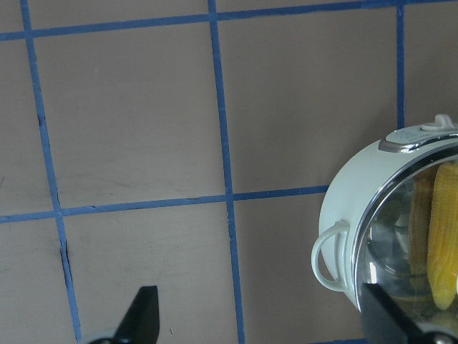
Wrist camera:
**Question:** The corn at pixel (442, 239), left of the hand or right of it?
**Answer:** right

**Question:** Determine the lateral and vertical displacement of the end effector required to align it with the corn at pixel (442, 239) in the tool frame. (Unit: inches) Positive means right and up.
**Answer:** [9.3, -1.7]

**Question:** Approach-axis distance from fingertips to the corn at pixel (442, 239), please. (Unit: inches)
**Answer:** 8.8

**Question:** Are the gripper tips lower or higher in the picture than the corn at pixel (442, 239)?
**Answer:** lower

